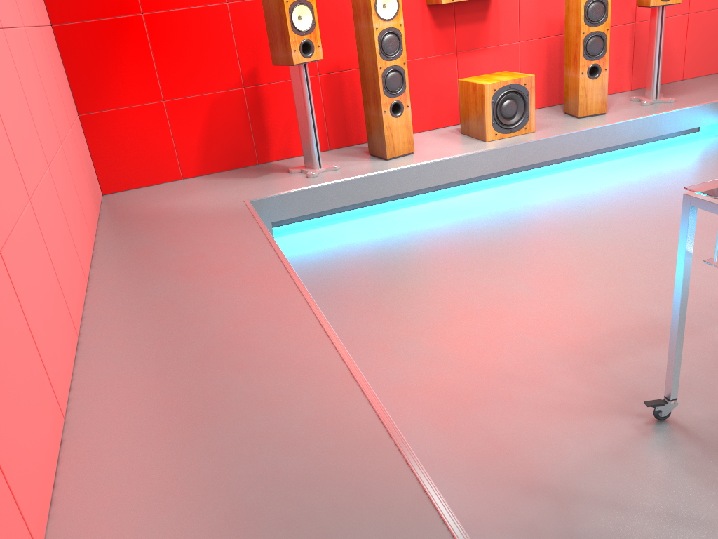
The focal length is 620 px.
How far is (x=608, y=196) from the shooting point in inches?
138

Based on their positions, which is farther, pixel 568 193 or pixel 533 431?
pixel 568 193

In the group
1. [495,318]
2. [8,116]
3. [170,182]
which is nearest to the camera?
[8,116]

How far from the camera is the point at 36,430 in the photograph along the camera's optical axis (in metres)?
1.44

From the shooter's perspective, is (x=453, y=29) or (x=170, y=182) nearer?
(x=170, y=182)

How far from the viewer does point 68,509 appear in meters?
1.38

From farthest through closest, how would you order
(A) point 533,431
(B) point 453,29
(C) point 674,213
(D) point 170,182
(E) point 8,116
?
(B) point 453,29 > (D) point 170,182 > (C) point 674,213 > (E) point 8,116 > (A) point 533,431

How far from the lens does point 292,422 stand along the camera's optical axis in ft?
5.17

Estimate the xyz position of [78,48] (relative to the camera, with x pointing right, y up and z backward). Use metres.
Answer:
(-1.61, 1.27, -3.58)

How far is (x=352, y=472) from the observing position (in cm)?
138

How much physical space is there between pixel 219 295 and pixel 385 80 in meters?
1.92

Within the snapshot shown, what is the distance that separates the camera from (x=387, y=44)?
11.7 feet

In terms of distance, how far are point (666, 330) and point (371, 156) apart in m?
2.24

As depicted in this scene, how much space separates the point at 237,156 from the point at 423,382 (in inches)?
98.7

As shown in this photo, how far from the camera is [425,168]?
3.69 m

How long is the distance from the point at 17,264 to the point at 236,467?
2.58ft

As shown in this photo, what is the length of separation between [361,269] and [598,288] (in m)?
1.07

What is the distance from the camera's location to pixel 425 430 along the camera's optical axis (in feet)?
6.12

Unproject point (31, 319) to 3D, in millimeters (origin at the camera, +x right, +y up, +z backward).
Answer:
(-854, -131, -1621)

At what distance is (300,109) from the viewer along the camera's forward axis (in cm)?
366

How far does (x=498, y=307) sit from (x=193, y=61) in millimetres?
2489

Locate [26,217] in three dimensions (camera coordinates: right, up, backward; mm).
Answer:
(-987, 155, -1849)

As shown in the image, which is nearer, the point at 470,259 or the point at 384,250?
the point at 470,259
